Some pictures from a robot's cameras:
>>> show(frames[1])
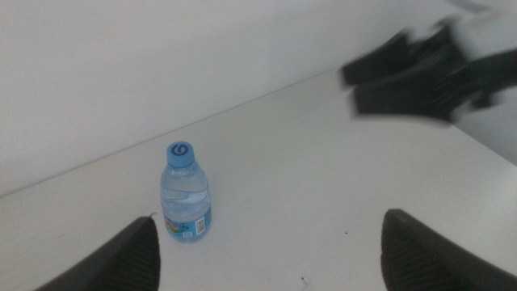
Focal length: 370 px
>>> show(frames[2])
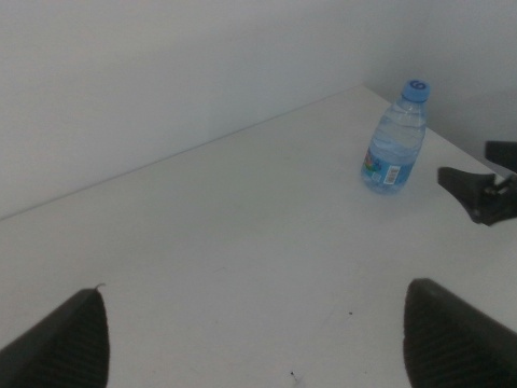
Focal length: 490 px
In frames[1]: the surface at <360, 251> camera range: 54 cm
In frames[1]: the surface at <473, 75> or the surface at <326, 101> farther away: The surface at <326, 101>
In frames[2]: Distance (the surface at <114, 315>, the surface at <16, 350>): 48 cm
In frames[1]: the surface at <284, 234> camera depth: 56 cm
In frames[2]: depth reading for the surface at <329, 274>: 60 cm
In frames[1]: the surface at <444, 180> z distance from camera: 64 cm
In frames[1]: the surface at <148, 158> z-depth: 66 cm
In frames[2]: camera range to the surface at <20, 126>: 55 cm
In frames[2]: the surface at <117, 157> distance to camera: 67 cm
